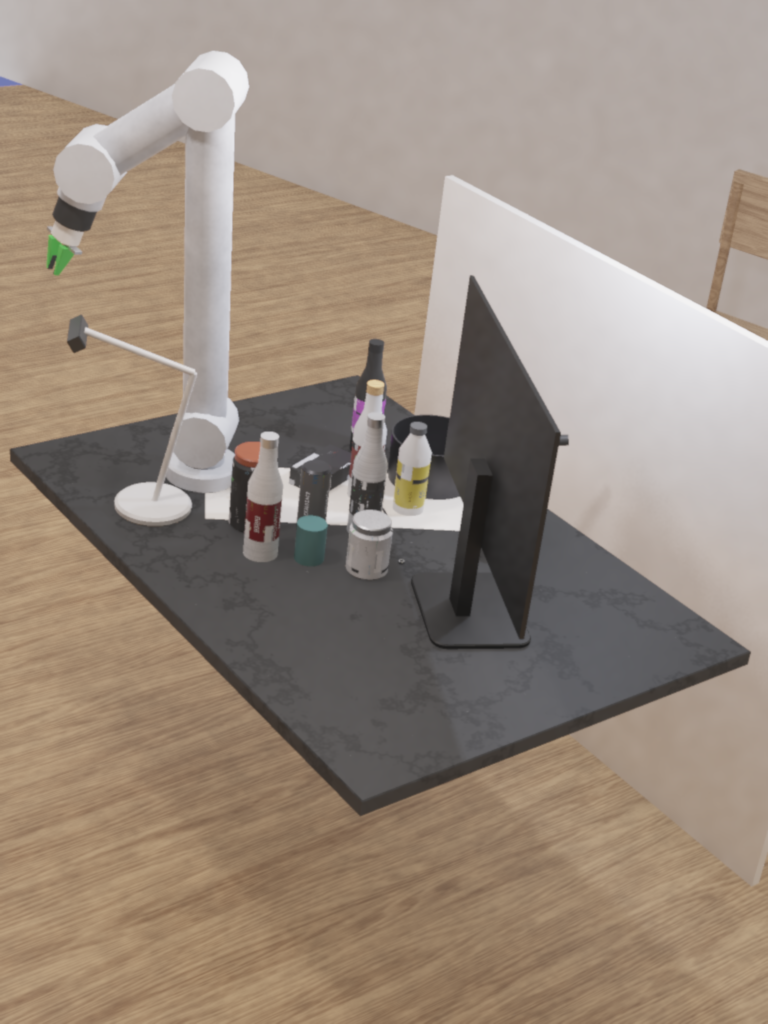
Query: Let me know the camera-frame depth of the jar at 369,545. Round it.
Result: 2.8 metres
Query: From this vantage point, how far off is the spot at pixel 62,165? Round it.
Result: 2.8 metres
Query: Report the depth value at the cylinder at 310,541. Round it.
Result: 2.8 metres
